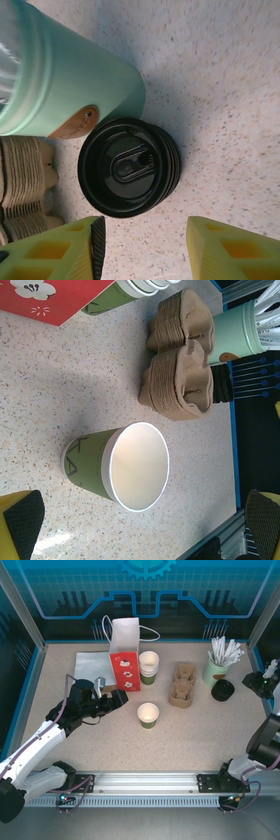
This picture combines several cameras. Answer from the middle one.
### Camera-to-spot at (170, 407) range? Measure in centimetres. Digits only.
33.6

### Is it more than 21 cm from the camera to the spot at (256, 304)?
yes

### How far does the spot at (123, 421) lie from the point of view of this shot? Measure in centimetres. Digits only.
36.2

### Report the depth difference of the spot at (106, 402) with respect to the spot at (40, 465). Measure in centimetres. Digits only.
8.0

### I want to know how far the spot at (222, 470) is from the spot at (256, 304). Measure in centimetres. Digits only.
41.7

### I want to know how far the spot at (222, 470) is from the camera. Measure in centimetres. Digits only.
63.4

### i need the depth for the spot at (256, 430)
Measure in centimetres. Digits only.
72.0

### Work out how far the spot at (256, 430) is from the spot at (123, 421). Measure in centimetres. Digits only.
53.8

